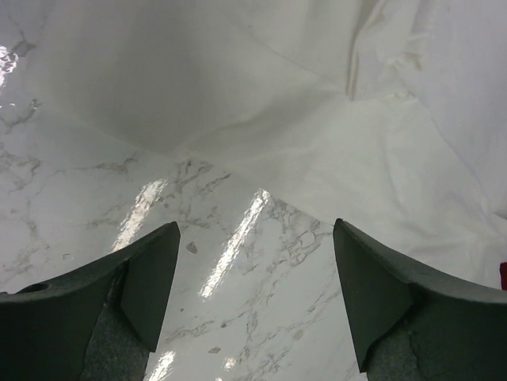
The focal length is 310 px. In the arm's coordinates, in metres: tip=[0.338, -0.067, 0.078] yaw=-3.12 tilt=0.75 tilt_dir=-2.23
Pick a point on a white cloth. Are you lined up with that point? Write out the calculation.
White cloth: pixel (360, 109)
Where the gripper would land if lowered straight down: (202, 191)
Gap right in the image ≈ 0.137 m
Gap up in the image ≈ 0.048 m
Image right, in the arm's axes = (cos(yaw), sin(yaw)) = (cos(-3.12), sin(-3.12)) = (-1.000, -0.022)
Image up, in the arm's axes = (-sin(yaw), cos(yaw)) = (0.022, -1.000)
Move = gap right * image right + gap up * image up = 0.137 * (-1.000, -0.022) + 0.048 * (0.022, -1.000) = (-0.136, -0.051) m
Target = tip + move = (0.338, -0.067) + (-0.136, -0.051) = (0.202, -0.118) m
Distance to move = sqrt((-0.136)^2 + (-0.051)^2) = 0.145 m
Lined up (within 0.02 m)? 0.145 >= 0.02, so no
